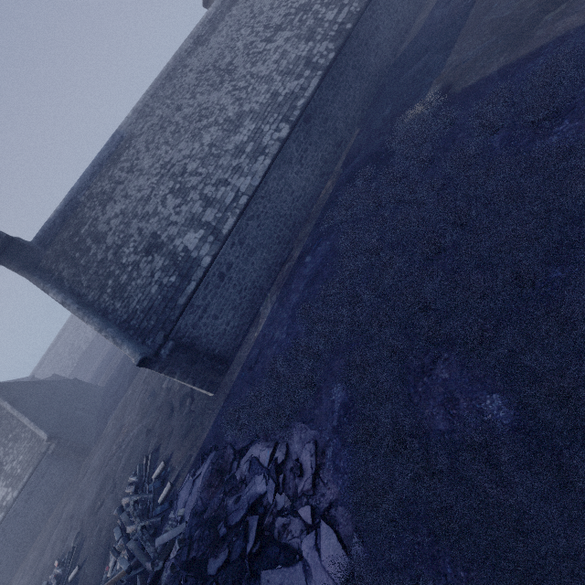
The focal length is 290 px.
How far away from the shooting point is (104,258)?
12.7m

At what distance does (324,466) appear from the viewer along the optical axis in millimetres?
6238

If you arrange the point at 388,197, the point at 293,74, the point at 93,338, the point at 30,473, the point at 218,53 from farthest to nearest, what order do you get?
the point at 93,338, the point at 30,473, the point at 218,53, the point at 293,74, the point at 388,197

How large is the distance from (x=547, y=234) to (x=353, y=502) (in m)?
5.61

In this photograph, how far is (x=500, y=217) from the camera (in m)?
5.54

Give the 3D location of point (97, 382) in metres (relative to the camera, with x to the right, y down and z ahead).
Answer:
(-28.65, 13.22, 42.94)

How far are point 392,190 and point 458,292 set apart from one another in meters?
4.48

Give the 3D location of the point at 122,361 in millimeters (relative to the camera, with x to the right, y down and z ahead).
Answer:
(-20508, 8302, 35188)

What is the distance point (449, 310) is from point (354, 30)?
1612 centimetres

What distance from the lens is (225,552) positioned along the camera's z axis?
6.45 m

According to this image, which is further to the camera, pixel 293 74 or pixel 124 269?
pixel 293 74

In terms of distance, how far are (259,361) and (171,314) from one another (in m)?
3.86

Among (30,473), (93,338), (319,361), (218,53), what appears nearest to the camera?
(319,361)

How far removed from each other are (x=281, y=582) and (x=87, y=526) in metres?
16.3

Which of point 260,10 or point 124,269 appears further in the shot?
point 260,10

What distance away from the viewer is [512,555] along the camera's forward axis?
3.31 m

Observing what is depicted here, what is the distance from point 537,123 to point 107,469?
24.9m

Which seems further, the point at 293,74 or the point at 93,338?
the point at 93,338

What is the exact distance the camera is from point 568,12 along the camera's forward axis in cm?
763

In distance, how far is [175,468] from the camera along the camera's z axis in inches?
443

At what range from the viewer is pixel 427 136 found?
9.13 m

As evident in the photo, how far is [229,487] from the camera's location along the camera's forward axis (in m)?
7.73

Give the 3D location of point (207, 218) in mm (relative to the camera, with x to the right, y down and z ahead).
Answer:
(-3609, -3146, 12352)
